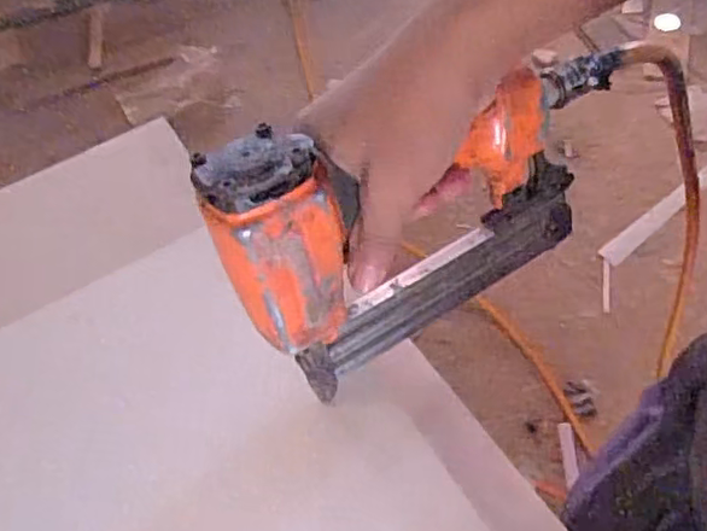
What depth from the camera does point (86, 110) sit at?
1.66m

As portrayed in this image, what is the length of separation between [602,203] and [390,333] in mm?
1278

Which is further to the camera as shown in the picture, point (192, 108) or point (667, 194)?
point (192, 108)

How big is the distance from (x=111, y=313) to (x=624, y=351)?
1126mm

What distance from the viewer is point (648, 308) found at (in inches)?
55.59

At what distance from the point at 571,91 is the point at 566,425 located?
3.284ft

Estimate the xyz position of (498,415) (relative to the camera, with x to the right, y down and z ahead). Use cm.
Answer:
(26.6, 27.5, 133.2)

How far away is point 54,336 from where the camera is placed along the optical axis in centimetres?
48.2

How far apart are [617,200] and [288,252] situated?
4.569 ft

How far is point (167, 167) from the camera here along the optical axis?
61.0 cm

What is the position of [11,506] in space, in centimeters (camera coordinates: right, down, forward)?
(-20.4, 14.4, 43.4)

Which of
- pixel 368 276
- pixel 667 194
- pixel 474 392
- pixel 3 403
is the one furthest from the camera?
pixel 667 194

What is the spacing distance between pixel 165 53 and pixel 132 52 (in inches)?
2.97

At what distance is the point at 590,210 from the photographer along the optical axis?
1.60 metres

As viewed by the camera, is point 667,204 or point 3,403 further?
point 667,204

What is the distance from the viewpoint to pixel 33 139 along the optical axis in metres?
1.61

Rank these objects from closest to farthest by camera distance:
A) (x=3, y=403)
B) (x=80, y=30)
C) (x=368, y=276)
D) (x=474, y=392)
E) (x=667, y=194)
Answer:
(x=368, y=276) → (x=3, y=403) → (x=474, y=392) → (x=667, y=194) → (x=80, y=30)

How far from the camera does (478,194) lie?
0.45m

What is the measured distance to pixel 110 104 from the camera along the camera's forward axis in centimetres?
166.8

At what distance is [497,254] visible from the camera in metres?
0.47

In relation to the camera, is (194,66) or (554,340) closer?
(554,340)

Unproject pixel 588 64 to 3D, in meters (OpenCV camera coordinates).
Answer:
(0.136, -0.117, 0.423)

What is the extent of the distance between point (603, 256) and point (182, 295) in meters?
1.17
